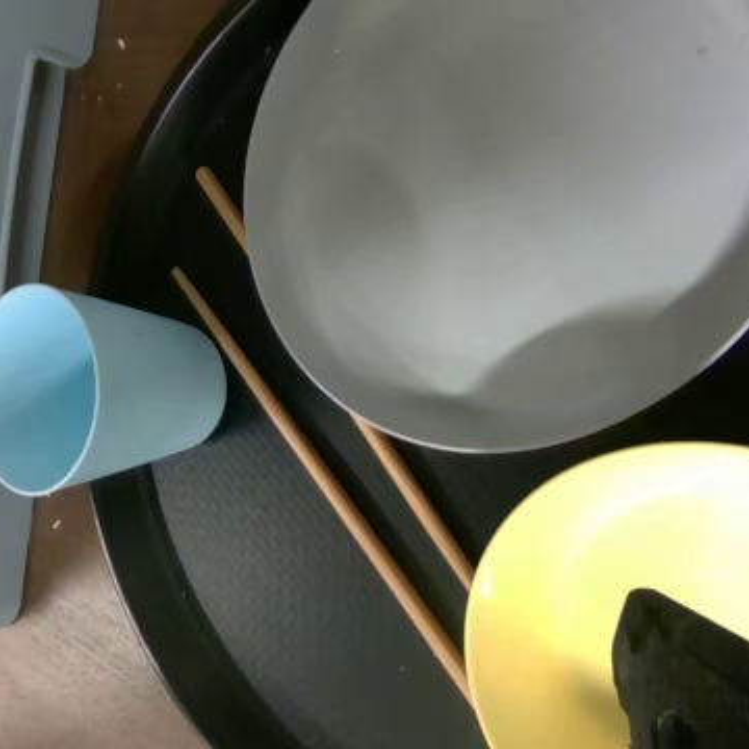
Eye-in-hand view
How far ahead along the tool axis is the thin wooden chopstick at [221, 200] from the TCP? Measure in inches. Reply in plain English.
Measured along the approach axis, the fingertips are short of the thin wooden chopstick at [221, 200] by 9.0 in.

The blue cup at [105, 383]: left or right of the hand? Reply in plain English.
For alignment with the blue cup at [105, 383], the direction of travel is left.

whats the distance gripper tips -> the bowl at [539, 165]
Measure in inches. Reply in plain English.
Distance from the claw tips to the bowl at [539, 165] is estimated at 7.3 in.

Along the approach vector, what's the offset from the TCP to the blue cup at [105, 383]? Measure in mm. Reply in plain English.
In the pointing direction, the distance still to close between the jaws and the blue cup at [105, 383] is 132 mm.

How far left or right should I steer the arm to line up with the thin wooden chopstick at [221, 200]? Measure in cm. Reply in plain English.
The lateral move that lines the hand up with the thin wooden chopstick at [221, 200] is 3.2 cm to the left.

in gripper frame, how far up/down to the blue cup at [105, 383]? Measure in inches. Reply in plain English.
The TCP, moving up or down in the gripper frame to center on the blue cup at [105, 383], needs to go 1.0 in down.

